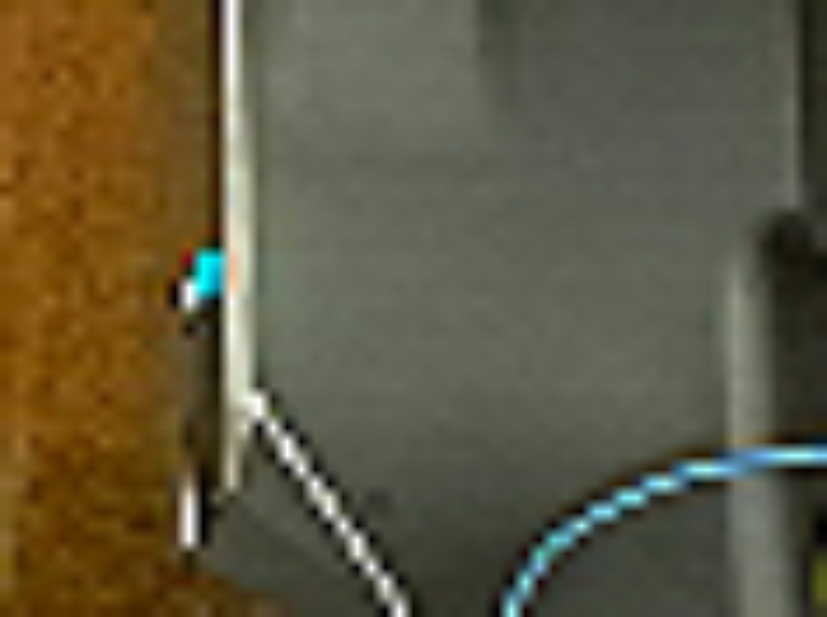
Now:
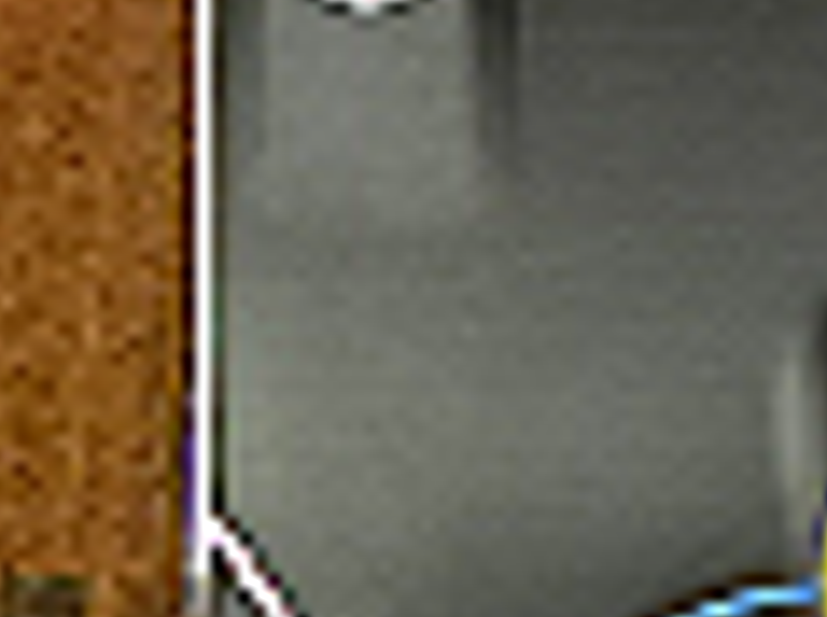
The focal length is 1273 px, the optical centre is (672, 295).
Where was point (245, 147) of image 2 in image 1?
[274, 63]
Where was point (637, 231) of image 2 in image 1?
[612, 158]
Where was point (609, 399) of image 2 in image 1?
[585, 301]
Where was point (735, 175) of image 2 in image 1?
[693, 113]
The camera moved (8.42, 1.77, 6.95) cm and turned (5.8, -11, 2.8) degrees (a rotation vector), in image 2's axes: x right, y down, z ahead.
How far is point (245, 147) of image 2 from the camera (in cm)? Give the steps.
Match in image 1: (274, 63)
Lens distortion: small
Corrected for the turn = (274, 63) rotated by (-5.8, 11, -2.8) degrees = (526, 214)
Shift in x = 526 - 245 = 281 px
Pixels from centre = 526 - 672 = -146 px
Depth = (focal length * move right - pixels from centre * move ahead) / shift = (1273 * 8.42 - (-146) * 6.95) / 281 = (10718.66 - (-1014.7)) / 281 = 11733.36 / 281 = 41.8 cm
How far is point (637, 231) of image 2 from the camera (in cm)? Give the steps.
Match in image 1: (612, 158)
Lens distortion: small
Corrected for the turn = (612, 158) rotated by (-5.8, 11, -2.8) degrees = (854, 284)
Shift in x = 854 - 637 = 217 px
Pixels from centre = 854 - 672 = 182 px
Depth = (focal length * move right - pixels from centre * move ahead) / shift = (1273 * 8.42 - 182 * 6.95) / 217 = (10718.66 - 1264.9) / 217 = 9453.76 / 217 = 43.6 cm
